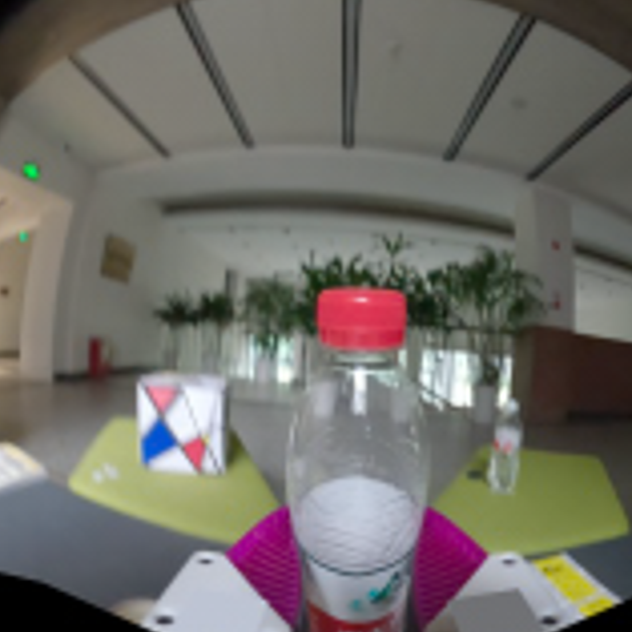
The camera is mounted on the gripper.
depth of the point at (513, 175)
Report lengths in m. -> about 3.617 metres
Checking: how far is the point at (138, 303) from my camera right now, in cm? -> about 569.7 centimetres
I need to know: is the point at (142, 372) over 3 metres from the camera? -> yep
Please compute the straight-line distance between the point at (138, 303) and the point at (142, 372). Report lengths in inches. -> about 48.2 inches
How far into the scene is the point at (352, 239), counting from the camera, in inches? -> about 264.5 inches
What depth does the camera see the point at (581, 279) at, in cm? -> about 602.3 centimetres
